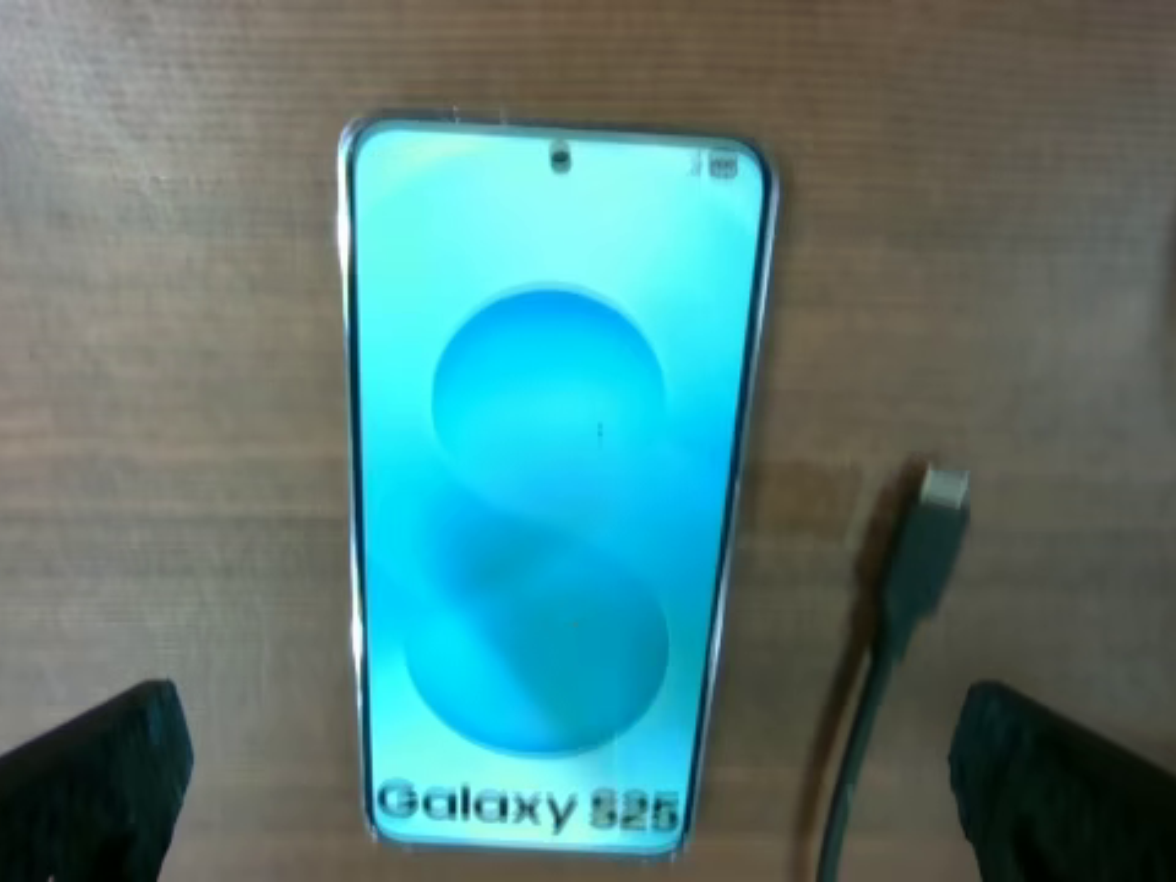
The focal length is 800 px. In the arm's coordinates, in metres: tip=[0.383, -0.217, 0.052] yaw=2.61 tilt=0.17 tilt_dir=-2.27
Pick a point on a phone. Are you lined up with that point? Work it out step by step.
Phone: pixel (554, 246)
Where the gripper would land: (566, 545)
Offset right in the picture ≈ -0.003 m
Offset up in the picture ≈ 0.054 m
Picture right, in the arm's axes = (cos(yaw), sin(yaw)) = (cos(2.61), sin(2.61)) = (-0.862, 0.507)
Picture up, in the arm's axes = (-sin(yaw), cos(yaw)) = (-0.507, -0.862)
Move = offset right × picture right + offset up × picture up = -0.003 × (-0.862, 0.507) + 0.054 × (-0.507, -0.862) = (-0.025, -0.048) m
Goal = tip + move = (0.383, -0.217) + (-0.025, -0.048) = (0.358, -0.265) m
Distance to move = √((-0.025)² + (-0.048)²) = 0.054 m
Lined up (within 0.02 m)? 0.054 ≥ 0.02, so no
